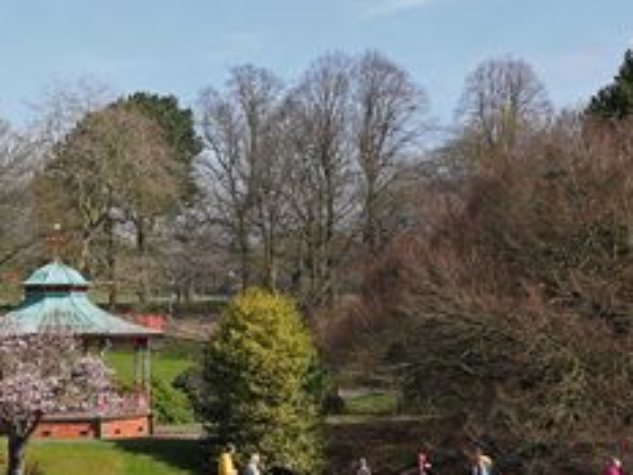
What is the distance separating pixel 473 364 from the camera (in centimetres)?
4811

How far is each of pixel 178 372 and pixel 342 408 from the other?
7.47 m

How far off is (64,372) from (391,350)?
41.6 ft

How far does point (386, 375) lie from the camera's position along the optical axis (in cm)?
5524

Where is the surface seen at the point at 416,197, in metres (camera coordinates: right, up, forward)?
(4.37, 1.72, 75.51)

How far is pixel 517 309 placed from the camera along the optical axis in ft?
154

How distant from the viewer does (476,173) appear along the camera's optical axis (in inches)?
2111

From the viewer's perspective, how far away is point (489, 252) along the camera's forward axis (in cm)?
4941

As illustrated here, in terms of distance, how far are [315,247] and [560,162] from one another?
31.9m

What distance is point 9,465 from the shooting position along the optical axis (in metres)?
41.8

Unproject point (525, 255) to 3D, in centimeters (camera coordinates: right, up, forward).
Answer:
(590, -55, 4852)

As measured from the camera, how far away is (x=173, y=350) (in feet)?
244

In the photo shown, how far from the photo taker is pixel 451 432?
47975mm

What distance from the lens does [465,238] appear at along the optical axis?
50667 millimetres

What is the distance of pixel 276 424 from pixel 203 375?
266 inches

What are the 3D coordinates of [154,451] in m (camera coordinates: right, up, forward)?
(-4.82, -6.37, 49.10)
